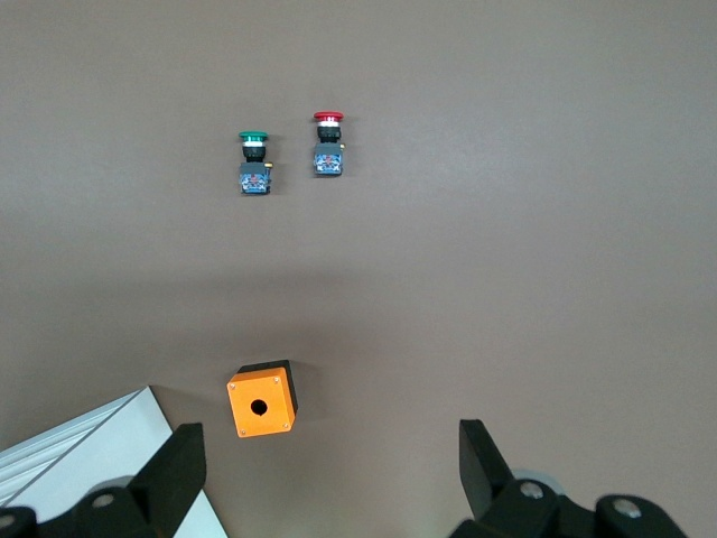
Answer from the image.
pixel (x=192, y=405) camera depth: 0.643 m
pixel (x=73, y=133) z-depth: 0.587 m
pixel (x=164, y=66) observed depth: 0.572 m
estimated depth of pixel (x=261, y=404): 0.585 m
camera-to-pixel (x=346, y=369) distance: 0.630 m
